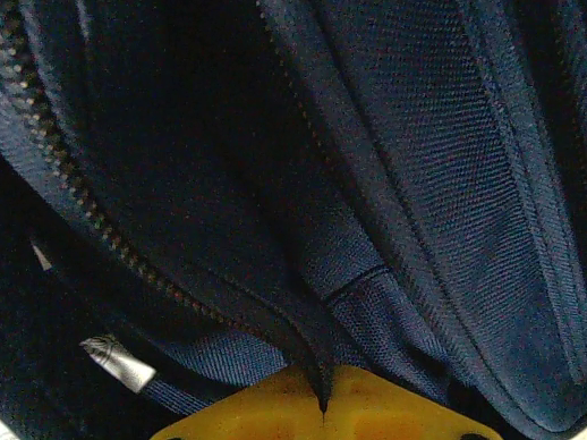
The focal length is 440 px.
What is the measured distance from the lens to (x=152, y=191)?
7.1 centimetres

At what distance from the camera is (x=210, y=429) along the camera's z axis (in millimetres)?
66

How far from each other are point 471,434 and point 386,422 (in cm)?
1.3

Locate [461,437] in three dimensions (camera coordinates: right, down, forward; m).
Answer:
(0.024, 0.031, 0.061)

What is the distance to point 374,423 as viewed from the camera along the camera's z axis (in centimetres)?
6.9

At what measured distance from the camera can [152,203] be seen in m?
0.07

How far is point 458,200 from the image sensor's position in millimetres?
78

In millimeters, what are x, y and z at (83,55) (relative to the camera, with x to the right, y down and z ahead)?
(-27, -21, 58)

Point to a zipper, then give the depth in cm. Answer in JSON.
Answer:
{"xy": [51, 157], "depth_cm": 5.9}

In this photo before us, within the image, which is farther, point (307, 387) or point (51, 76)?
point (307, 387)

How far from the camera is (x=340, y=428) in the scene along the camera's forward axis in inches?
2.57

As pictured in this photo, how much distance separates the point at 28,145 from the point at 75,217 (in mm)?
11

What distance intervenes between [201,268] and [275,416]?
2.7 cm

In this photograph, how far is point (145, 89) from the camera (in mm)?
70

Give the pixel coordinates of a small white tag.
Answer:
(119,364)

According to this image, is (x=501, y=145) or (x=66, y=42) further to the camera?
(x=501, y=145)

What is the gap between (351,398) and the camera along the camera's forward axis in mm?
74
